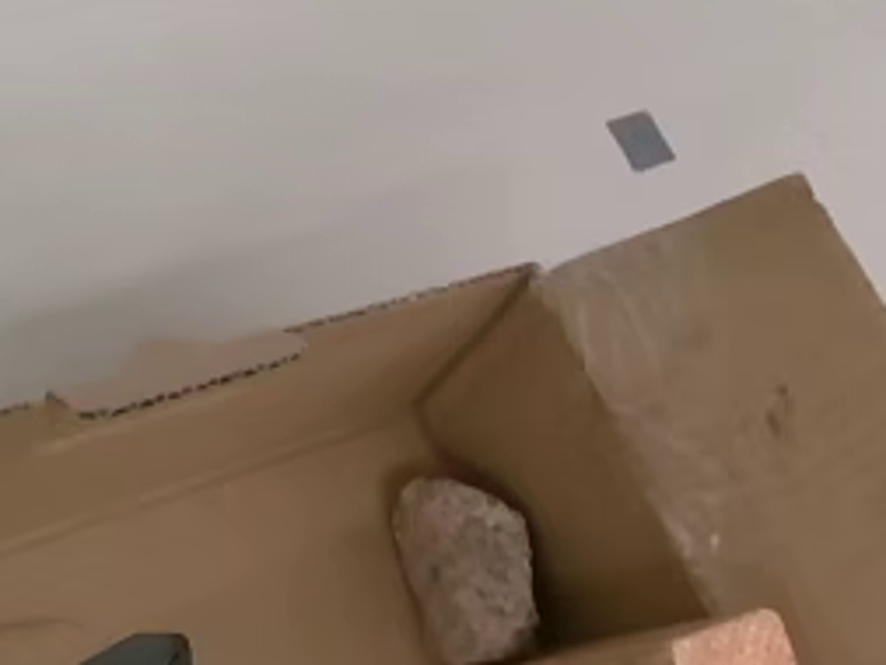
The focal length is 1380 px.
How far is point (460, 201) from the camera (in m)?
0.528
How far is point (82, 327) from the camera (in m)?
0.449
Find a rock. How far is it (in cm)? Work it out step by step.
Pixel: (467, 551)
Opposite edges: (447, 480), (493, 663)
Span in pixels = sqrt((493 - 447)**2 + (663 - 480)**2) = 189 px
Physical span ~ 6.1 cm
Depth = focal length * physical span / span in pixels = 1380 * 6.1 / 189 = 44.5 cm
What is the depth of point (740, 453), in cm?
36.6
